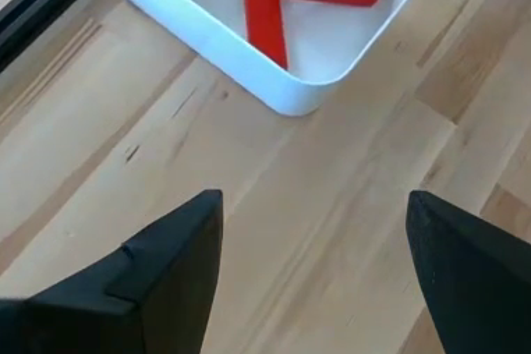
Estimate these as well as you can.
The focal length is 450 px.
Is the fingertip distance to the white bin near [293, 89] shorter than 8.4 centimetres? no
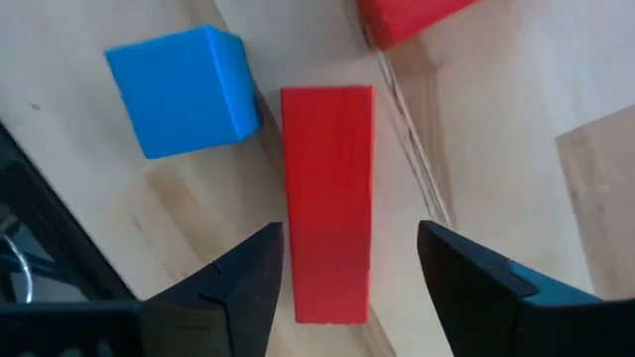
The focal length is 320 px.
Is the fingertip distance to the blue cube shorter than 10 centimetres? yes
